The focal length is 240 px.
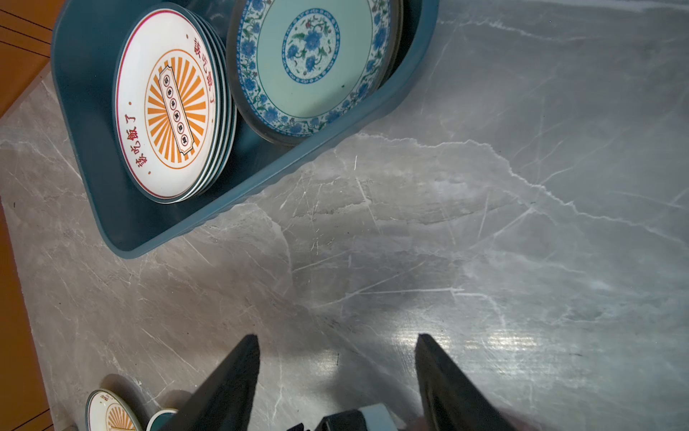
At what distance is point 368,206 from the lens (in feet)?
0.70

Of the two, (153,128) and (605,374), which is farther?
(153,128)

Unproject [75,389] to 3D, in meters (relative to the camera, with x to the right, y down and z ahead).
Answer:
(-0.517, 0.337, 0.480)

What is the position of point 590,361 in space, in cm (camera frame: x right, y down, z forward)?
(17.0, 9.5, 16.1)

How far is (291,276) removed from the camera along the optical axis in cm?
25.1

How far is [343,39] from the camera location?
0.611 feet

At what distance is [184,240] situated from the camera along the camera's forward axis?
311 mm

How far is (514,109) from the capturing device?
0.543ft

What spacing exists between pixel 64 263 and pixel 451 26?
0.69 metres

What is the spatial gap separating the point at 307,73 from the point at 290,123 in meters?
0.04

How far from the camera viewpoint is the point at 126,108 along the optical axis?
283 mm

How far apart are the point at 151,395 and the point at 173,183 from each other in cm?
33.6

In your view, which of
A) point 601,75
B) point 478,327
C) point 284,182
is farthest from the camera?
point 284,182

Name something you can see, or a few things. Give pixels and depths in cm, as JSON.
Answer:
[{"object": "blue patterned plate", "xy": [313, 63], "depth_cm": 19.8}, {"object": "teal plastic bin", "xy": [81, 123], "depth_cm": 26.5}]

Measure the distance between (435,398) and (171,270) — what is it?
35.7cm

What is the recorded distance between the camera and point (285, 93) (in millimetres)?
208

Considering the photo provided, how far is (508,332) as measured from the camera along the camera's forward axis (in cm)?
17.9
